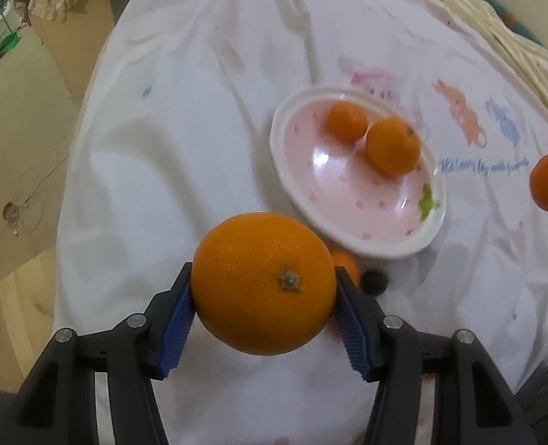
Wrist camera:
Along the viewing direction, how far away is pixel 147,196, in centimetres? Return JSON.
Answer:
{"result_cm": 18}
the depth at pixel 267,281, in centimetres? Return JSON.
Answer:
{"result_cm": 9}
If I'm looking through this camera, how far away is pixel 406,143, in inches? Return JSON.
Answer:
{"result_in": 9}
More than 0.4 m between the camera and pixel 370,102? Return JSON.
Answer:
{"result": false}
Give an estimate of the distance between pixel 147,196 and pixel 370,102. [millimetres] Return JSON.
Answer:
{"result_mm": 259}
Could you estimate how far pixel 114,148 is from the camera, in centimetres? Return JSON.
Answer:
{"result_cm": 19}
